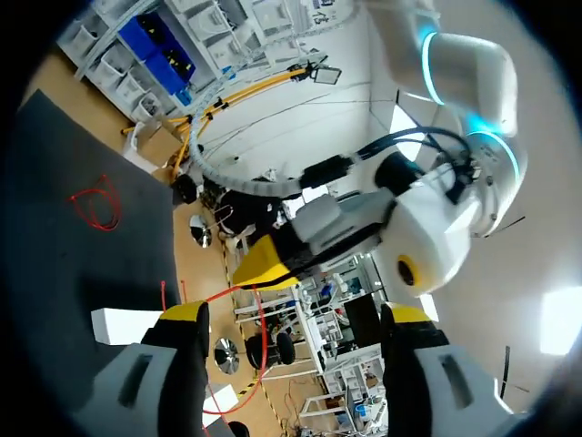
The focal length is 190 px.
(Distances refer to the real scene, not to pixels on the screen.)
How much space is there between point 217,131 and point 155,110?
3.313ft

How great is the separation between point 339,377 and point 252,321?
2.977 meters

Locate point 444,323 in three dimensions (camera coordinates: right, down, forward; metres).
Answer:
(2.497, 1.698, 2.155)

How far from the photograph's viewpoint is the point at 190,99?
48.05 inches

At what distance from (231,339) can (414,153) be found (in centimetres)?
296.6

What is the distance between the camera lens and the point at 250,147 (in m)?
2.604

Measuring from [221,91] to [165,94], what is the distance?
75.2 centimetres

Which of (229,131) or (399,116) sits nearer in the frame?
(399,116)

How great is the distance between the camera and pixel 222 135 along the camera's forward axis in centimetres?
219.8

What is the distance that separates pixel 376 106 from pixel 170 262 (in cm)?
305.3

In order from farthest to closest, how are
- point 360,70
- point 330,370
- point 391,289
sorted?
point 391,289 > point 330,370 > point 360,70

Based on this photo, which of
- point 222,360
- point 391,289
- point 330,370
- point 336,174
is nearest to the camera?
point 336,174

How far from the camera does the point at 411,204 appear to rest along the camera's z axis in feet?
0.338

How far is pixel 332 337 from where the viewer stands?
1826 mm

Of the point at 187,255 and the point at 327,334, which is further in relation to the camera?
the point at 327,334

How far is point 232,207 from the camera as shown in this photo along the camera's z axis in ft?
5.389

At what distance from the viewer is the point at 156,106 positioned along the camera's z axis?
1.178 metres

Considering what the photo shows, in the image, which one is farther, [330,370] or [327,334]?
[330,370]

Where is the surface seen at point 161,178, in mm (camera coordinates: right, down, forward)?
(-1254, -408, 1435)

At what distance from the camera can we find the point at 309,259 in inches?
5.47

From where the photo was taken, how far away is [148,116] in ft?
3.453

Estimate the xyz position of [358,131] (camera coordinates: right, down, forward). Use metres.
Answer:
(1.109, -1.604, 2.982)

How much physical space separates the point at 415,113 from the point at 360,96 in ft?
3.357
